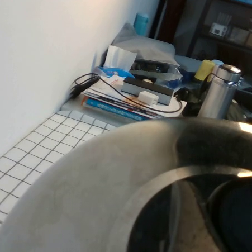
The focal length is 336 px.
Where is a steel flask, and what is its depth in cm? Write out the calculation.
Location: (219, 93)
Edge pixels: (208, 88), (232, 97)
Apparent size = √((232 - 208)² + (97 - 88)²) = 26 px
Actual size ≈ 10.9 cm
Depth = focal length × actual size / apparent size = 336 × 10.9 / 26 = 140.9 cm
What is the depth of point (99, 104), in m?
1.318
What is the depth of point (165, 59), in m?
2.123
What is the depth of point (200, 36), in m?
4.841
